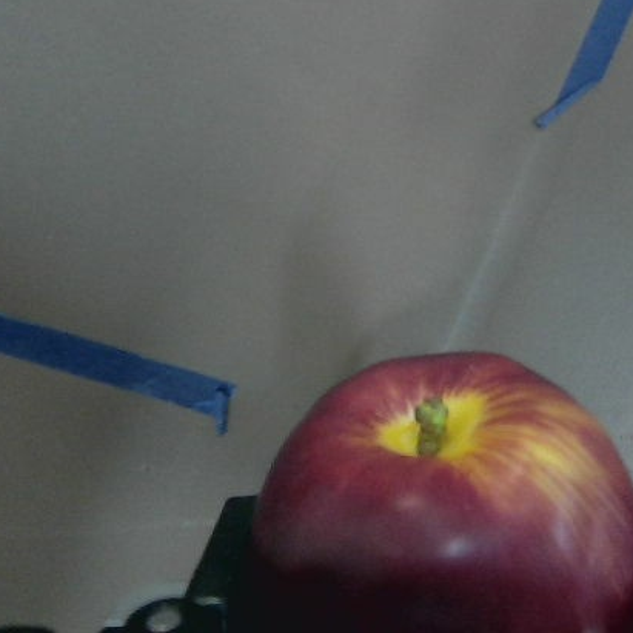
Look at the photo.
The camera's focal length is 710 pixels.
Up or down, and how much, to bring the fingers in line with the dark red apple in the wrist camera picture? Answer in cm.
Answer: 2.1 cm up
